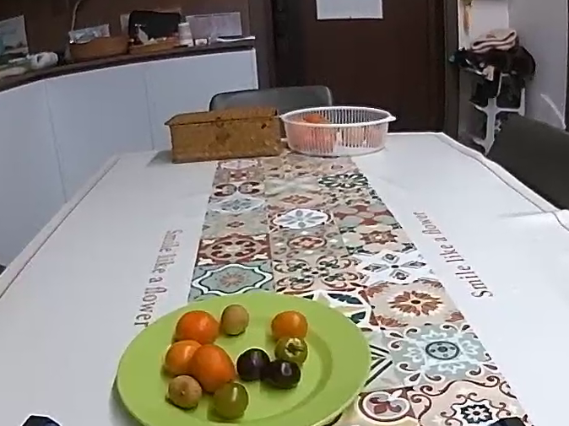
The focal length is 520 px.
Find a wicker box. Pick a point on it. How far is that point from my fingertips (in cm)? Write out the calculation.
Where the fingertips would meet: at (272, 411), depth ≈ 13.1 cm
Wicker box: at (225, 134), depth ≈ 116.0 cm
Ahead = object depth − fingertip depth = 116.0 − 13.1 = 102.9 cm
Right of the fingertips ≈ -11.0 cm
Down from the fingertips ≈ -35.9 cm
Straight-line distance = √(ahead² + right² + down²) = √(102.9² + (-11.0)² + (-35.9)²) = 109.5 cm
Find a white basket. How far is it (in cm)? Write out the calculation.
Pixel: (352, 130)
Edges: (285, 133), (387, 128)
Size in the image = √((387 − 285)² + (133 − 128)²) = 102 px
Actual size ≈ 23.5 cm
Depth = focal length × actual size ÷ size in the image = 520 × 23.5 ÷ 102 = 119.8 cm
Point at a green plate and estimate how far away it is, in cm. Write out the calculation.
Pixel: (338, 351)
Edges: (116, 387), (369, 354)
Size in the image = √((369 − 116)² + (387 − 354)²) = 255 px
Actual size ≈ 22.0 cm
Depth = focal length × actual size ÷ size in the image = 520 × 22.0 ÷ 255 = 44.9 cm
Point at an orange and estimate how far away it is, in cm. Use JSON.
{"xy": [211, 366], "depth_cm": 41.7}
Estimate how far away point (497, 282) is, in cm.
57.9
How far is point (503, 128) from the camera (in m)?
1.03
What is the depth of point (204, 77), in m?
2.01
